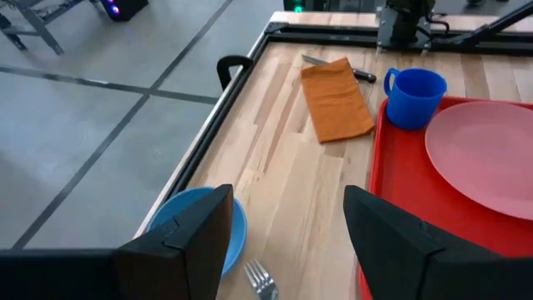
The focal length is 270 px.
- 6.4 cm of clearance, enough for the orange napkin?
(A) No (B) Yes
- A
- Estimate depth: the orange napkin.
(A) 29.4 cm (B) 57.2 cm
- B
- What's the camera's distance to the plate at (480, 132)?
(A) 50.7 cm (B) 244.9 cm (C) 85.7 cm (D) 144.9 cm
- A
